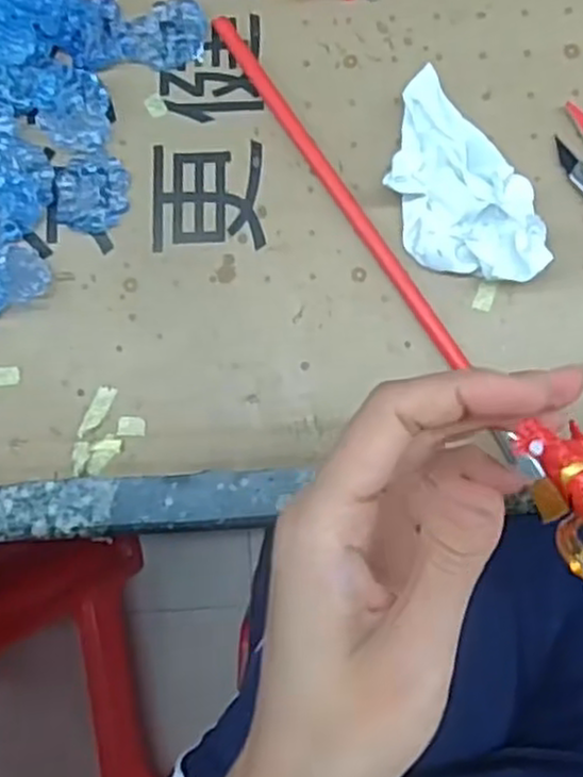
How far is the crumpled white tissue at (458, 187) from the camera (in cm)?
32.1
